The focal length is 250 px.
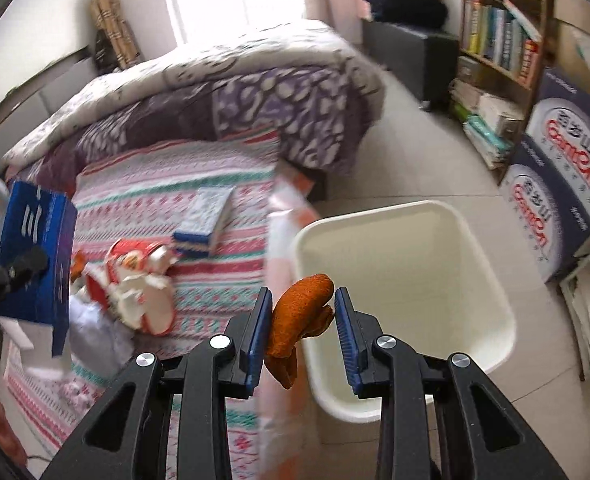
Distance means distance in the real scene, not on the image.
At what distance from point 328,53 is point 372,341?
0.567 meters

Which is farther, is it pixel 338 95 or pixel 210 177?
pixel 338 95

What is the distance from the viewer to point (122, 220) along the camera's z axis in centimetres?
35.5

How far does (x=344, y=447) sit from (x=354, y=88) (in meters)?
0.717

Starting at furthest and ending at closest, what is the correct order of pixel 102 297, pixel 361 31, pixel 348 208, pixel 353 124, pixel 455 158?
pixel 361 31, pixel 455 158, pixel 348 208, pixel 353 124, pixel 102 297

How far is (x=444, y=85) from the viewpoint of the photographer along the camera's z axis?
2.643ft

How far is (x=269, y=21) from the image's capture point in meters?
1.718

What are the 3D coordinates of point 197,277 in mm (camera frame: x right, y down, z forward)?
(-113, 44, 273)

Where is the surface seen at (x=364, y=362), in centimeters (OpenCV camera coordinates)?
(2.2, 3.9, 7.1)

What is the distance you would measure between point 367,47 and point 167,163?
2087mm

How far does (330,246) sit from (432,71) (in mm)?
1015

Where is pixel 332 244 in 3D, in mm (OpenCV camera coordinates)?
(47, 6, 308)

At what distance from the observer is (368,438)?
1.085 feet

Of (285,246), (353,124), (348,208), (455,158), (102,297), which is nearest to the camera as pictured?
(102,297)

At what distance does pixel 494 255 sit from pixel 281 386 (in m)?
0.620

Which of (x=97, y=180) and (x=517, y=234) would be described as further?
(x=517, y=234)

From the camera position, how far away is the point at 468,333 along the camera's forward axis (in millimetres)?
263

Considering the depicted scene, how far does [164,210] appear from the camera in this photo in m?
0.350

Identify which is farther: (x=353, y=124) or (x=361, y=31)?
(x=361, y=31)

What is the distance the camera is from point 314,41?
46.5cm

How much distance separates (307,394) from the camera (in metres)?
0.228

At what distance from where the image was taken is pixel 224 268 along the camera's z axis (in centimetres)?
27.6

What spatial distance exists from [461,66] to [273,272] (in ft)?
3.572
